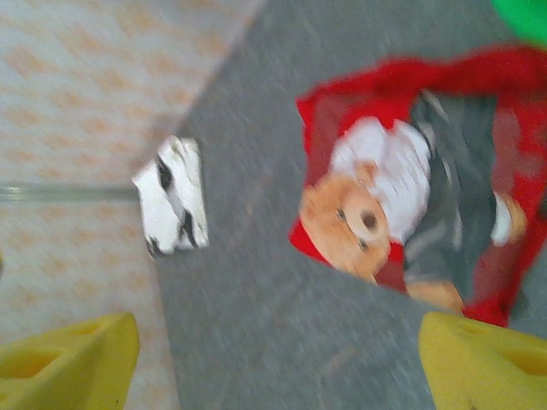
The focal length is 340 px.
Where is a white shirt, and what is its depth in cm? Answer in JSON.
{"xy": [399, 149], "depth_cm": 28.7}
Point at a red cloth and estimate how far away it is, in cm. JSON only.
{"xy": [509, 73], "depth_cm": 24.1}
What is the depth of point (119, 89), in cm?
62.1
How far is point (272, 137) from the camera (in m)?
0.50
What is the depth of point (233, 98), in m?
0.57
